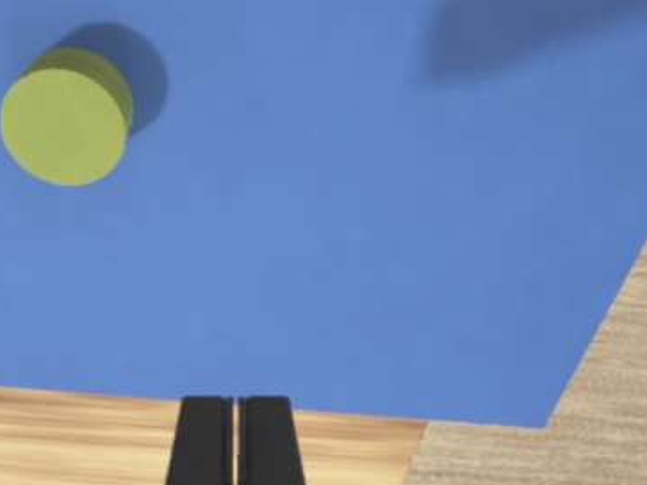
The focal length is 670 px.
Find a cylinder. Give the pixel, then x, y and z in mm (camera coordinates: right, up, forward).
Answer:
(68, 116), at (-74, 37, 188)

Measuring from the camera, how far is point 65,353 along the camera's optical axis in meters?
0.260

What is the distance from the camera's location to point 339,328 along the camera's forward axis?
27.2cm

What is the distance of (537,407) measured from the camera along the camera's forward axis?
0.310 m

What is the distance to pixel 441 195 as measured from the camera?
24.5 cm

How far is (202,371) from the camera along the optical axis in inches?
10.80

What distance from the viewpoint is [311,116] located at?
22.2 centimetres

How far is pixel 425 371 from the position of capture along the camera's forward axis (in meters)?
0.290

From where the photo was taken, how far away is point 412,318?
27.3 centimetres
